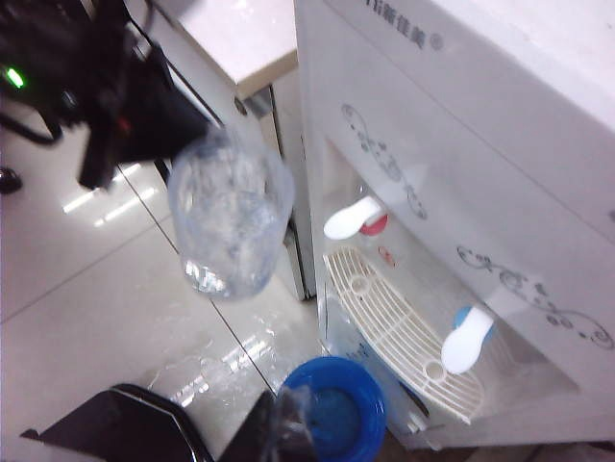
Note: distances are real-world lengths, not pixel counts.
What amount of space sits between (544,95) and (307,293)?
3.090 feet

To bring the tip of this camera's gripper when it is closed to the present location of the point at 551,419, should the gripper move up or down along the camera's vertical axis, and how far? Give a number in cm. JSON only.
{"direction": "down", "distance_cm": 9.0}

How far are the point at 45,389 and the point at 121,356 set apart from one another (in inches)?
7.28

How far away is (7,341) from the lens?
3.581 feet

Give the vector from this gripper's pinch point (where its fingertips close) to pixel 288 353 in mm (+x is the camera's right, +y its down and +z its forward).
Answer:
(-50, 261, 956)

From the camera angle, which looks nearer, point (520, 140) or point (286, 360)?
point (520, 140)

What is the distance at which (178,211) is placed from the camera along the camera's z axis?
260 millimetres

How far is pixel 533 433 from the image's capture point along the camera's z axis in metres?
0.337

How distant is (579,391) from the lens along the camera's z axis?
240mm

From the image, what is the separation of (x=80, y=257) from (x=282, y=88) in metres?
0.959

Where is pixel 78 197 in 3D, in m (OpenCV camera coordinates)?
(-0.679, -0.092, 1.271)

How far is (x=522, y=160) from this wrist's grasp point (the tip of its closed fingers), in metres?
0.138

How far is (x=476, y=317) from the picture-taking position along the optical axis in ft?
0.905

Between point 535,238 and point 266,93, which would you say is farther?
point 266,93

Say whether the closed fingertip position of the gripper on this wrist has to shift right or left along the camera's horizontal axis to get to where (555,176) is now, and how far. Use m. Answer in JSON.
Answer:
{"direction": "right", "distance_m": 0.101}

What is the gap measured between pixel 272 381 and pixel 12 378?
0.629 meters

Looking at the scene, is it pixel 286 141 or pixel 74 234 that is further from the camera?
pixel 74 234

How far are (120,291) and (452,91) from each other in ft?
3.692

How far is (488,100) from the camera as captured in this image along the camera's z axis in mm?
173

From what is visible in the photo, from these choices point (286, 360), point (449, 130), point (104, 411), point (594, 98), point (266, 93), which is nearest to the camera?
point (594, 98)

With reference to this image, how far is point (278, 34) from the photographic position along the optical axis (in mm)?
455

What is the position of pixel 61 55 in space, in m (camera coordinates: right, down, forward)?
(-0.135, -0.093, 0.235)

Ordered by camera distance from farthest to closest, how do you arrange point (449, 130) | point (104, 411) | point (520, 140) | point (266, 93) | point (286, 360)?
point (286, 360) > point (104, 411) > point (266, 93) > point (449, 130) > point (520, 140)

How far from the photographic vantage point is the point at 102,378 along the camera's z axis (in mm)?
1041

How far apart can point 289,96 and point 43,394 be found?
976mm

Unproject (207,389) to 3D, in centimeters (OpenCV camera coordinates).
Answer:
(-24.7, 37.2, 102.2)

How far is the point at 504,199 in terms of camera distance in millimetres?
197
